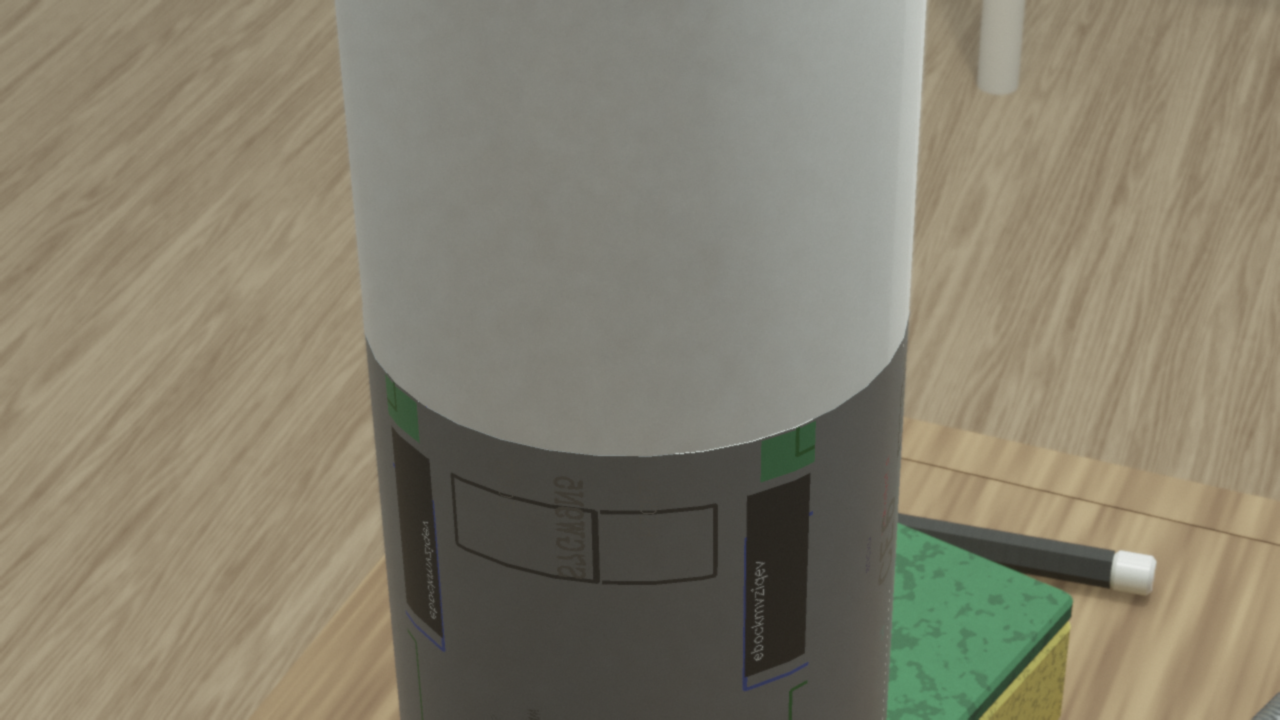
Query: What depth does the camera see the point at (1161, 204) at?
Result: 1.53 m
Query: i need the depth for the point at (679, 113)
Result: 0.32 m
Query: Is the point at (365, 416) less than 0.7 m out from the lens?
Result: no
